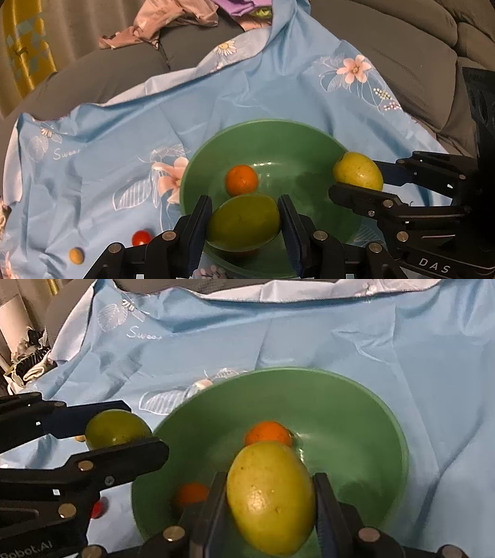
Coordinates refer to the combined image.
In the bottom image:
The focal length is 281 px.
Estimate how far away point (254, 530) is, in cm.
9.1
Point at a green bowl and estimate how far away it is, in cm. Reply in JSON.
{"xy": [364, 404], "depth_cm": 22.6}
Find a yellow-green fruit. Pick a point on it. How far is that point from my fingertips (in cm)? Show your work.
Where the fingertips would meet: at (276, 488), depth ≈ 12.9 cm
Yellow-green fruit: at (270, 505), depth ≈ 9.1 cm
Forward = object depth - fingertip depth = 9.1 - 12.9 = -3.8 cm
Right of the fingertips ≈ -0.2 cm
Down from the fingertips ≈ -0.4 cm
Total distance = √(forward² + right² + down²) = √((-3.8)² + (-0.2)² + (-0.4)²) = 3.8 cm
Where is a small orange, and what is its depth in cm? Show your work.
Pixel: (268, 433)
Edge pixels: (246, 433), (292, 434)
Size in the image = √((292 - 246)² + (434 - 433)²) = 46 px
Physical size ≈ 4.4 cm
Depth = focal length · physical size / size in the image = 281 · 4.4 / 46 = 26.9 cm
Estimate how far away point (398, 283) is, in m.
0.44
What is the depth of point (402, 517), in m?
0.21
